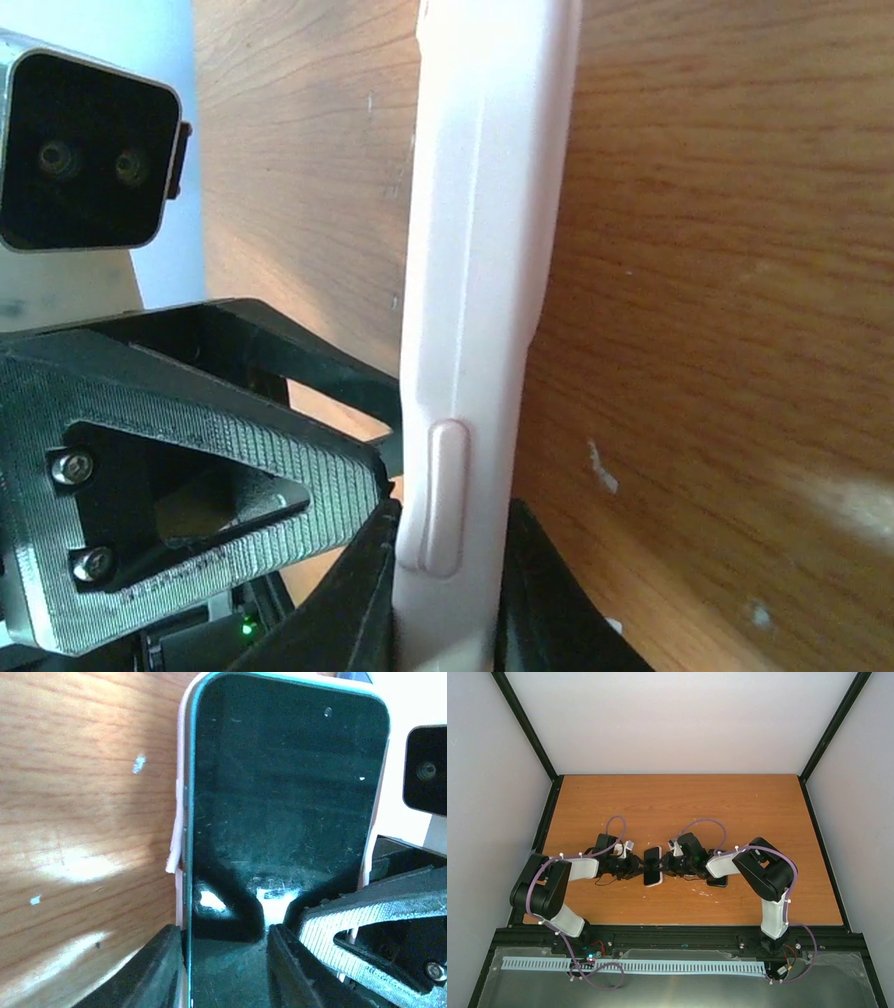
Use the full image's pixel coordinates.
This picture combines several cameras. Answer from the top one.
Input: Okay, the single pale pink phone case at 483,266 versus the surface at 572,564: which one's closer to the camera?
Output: The single pale pink phone case at 483,266.
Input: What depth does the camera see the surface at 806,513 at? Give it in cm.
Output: 7.4 cm.
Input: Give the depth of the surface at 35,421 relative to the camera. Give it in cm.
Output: 10.3 cm.
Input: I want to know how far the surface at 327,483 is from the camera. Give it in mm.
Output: 103 mm.
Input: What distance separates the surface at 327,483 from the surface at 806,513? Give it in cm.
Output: 7.7 cm.
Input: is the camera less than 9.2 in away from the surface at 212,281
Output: No.
